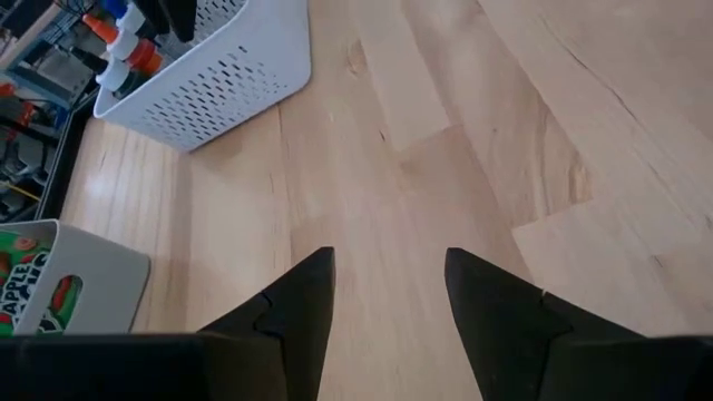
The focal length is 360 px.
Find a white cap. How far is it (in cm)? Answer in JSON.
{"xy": [113, 78], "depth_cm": 31.6}
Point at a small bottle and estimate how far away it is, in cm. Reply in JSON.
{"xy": [132, 49], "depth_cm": 33.9}
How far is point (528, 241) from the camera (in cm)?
18.4
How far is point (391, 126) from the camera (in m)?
0.26
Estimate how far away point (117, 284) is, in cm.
31.2
